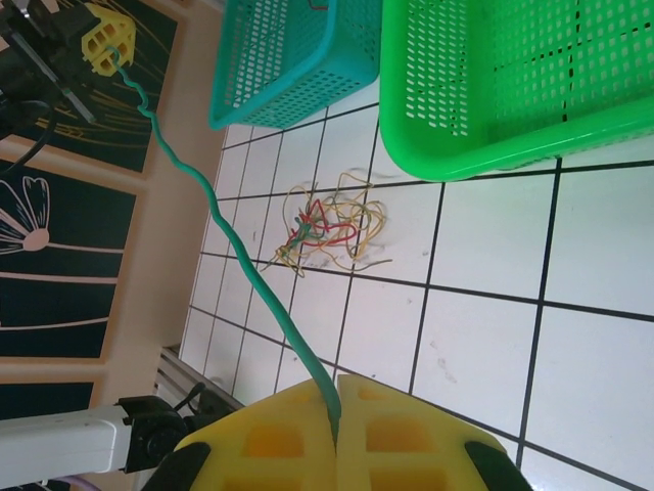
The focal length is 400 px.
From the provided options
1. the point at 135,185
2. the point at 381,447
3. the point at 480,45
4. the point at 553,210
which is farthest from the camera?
the point at 135,185

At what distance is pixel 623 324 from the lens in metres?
0.255

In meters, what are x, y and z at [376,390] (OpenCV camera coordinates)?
(0.010, 0.028, 0.082)

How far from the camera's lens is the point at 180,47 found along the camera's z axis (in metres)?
0.789

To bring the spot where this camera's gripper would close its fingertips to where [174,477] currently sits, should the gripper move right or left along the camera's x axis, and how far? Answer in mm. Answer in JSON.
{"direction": "left", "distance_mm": 24}

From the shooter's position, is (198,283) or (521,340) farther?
(198,283)

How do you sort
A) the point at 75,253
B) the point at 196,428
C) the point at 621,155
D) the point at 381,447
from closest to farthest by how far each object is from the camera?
1. the point at 381,447
2. the point at 621,155
3. the point at 196,428
4. the point at 75,253

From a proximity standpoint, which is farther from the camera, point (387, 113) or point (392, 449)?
point (387, 113)

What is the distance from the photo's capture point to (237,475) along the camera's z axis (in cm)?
5.8

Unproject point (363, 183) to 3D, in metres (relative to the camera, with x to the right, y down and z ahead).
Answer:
(0.042, -0.075, 0.461)

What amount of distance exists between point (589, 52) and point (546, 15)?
0.184 ft

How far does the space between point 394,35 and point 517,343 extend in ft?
0.851

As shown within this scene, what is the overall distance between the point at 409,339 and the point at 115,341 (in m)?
0.606

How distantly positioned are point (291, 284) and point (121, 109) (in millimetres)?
494

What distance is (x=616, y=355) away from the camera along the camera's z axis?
0.834 ft

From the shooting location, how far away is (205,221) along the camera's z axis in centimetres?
81.2

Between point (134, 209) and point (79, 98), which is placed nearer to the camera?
point (79, 98)

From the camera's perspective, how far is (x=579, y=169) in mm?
291

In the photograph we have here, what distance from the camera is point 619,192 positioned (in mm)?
270

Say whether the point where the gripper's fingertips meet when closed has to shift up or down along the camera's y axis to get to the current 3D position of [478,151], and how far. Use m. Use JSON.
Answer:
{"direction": "up", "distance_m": 0.094}

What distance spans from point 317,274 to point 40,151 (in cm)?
52.6

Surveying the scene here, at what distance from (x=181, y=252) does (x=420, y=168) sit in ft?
2.102

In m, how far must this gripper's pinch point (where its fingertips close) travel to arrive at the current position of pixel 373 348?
0.320

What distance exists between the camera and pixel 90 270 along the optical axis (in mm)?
712

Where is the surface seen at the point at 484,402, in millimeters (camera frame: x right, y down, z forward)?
(123, 118, 311)

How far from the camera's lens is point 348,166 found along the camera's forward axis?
1.590 feet

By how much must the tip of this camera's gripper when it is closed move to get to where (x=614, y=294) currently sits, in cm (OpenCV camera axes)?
(18.6, -0.5, 16.8)
